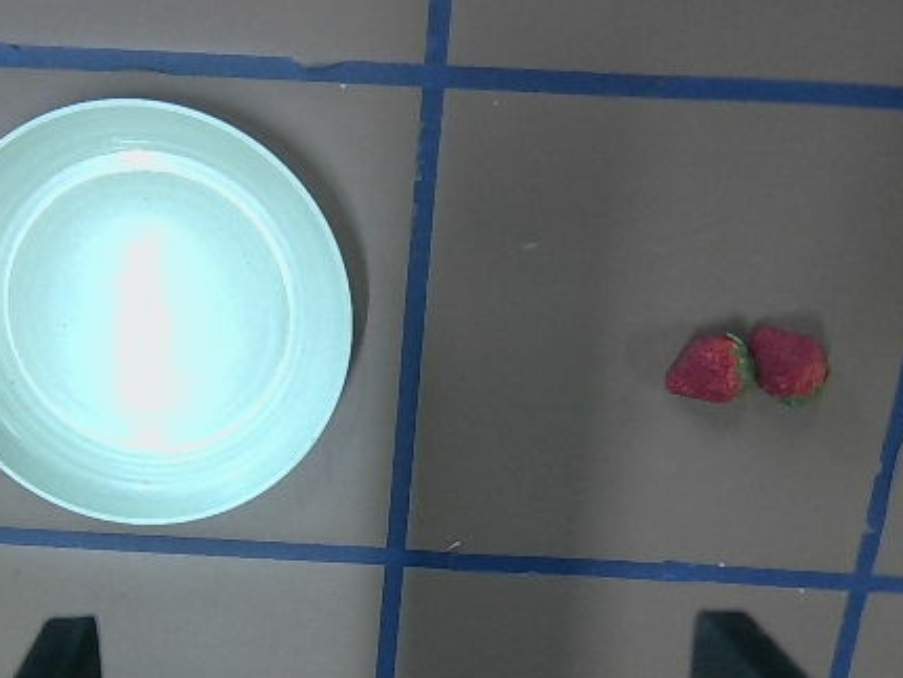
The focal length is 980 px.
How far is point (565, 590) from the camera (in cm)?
51.2
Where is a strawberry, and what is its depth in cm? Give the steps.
Position in the image: (710, 372)
Edges: (708, 336), (708, 399)
Size in the image = 399 - 336 = 63 px
True size ~ 2.9 cm
Distance = focal length * true size / size in the image = 980 * 2.9 / 63 = 45.1 cm
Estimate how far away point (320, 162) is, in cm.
45.2
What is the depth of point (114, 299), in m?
0.466
